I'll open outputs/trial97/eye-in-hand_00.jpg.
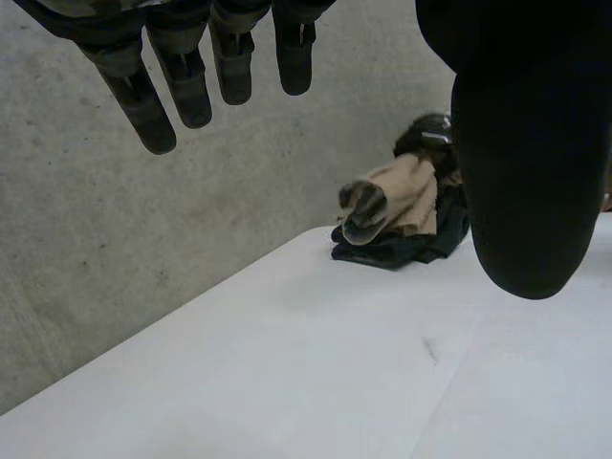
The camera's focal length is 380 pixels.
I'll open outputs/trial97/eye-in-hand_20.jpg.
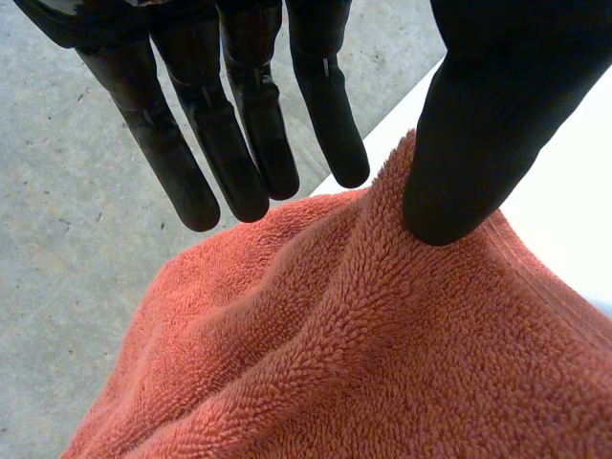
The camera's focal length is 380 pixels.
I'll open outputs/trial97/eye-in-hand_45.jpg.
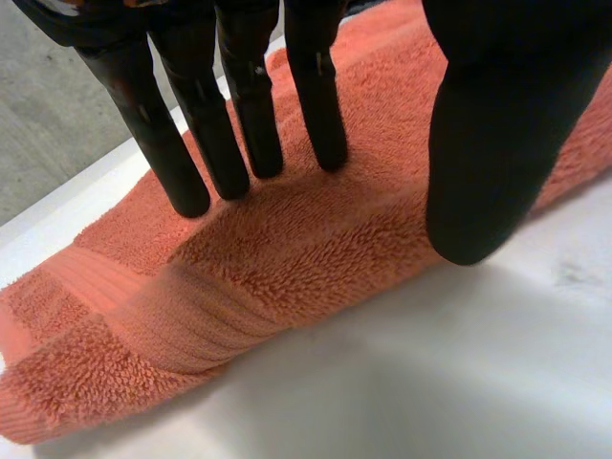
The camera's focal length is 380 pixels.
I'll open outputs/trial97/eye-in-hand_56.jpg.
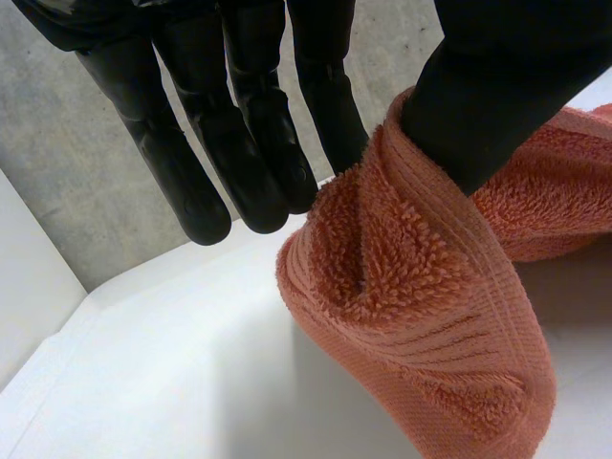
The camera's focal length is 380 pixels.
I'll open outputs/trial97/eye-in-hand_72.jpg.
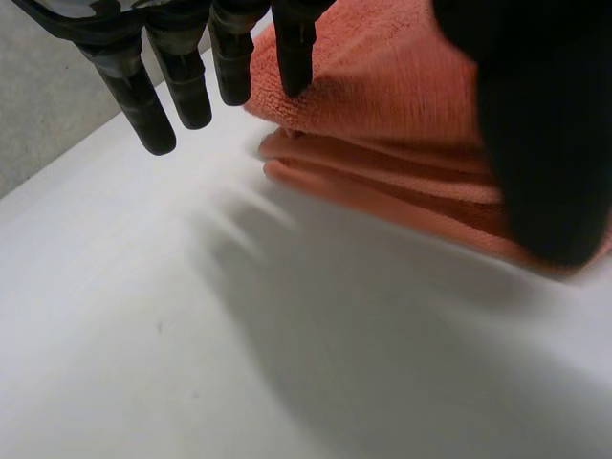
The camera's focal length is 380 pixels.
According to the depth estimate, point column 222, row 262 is 208 mm from the camera.
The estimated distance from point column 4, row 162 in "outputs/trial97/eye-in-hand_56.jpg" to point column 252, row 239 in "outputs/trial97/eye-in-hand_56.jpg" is 400 mm.
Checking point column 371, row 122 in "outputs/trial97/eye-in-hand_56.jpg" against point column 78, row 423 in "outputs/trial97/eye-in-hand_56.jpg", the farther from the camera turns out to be point column 371, row 122 in "outputs/trial97/eye-in-hand_56.jpg".
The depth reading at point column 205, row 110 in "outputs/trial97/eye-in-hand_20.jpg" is 127 mm.
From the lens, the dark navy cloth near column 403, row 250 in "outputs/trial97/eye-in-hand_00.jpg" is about 607 mm away.
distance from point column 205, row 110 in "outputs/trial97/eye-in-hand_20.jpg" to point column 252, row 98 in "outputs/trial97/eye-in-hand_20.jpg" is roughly 21 mm
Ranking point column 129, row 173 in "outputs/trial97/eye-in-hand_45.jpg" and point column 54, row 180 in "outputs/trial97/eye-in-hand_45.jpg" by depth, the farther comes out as point column 54, row 180 in "outputs/trial97/eye-in-hand_45.jpg".
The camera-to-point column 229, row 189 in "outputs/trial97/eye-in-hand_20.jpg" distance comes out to 136 mm.
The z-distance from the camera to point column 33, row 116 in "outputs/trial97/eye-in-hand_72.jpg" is 536 mm.
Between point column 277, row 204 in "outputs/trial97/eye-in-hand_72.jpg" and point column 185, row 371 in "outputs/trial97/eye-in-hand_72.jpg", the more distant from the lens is point column 277, row 204 in "outputs/trial97/eye-in-hand_72.jpg".
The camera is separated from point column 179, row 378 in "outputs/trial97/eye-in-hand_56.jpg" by 267 mm.
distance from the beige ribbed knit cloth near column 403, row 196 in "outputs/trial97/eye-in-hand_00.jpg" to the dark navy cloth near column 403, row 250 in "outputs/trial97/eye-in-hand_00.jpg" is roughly 90 mm
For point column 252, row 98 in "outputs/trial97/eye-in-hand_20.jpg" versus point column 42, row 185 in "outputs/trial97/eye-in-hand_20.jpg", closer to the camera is point column 252, row 98 in "outputs/trial97/eye-in-hand_20.jpg".
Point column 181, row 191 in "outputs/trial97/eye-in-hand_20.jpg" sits 127 mm from the camera.
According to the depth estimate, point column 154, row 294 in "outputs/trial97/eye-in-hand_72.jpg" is 208 mm from the camera.
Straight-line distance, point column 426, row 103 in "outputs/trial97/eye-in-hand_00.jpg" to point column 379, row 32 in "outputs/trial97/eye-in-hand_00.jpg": 406 mm.
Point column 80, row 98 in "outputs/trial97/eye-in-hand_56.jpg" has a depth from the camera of 555 mm.
